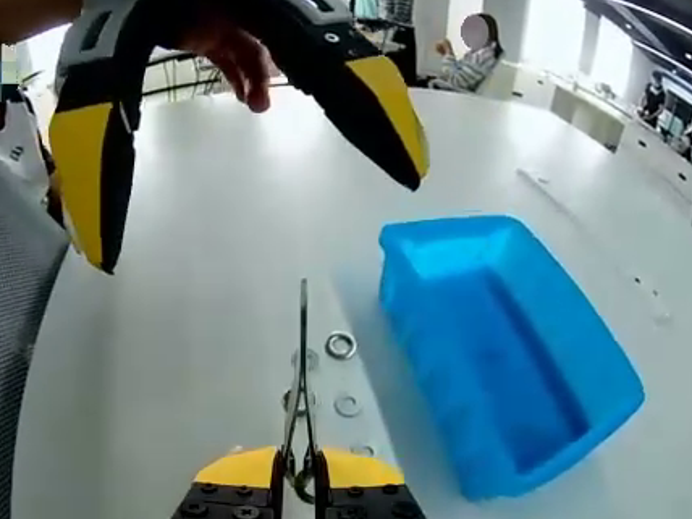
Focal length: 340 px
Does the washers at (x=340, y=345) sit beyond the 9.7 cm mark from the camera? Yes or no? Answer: Yes
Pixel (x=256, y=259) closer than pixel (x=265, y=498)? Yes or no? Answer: No
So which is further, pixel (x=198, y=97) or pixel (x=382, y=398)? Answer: Pixel (x=198, y=97)
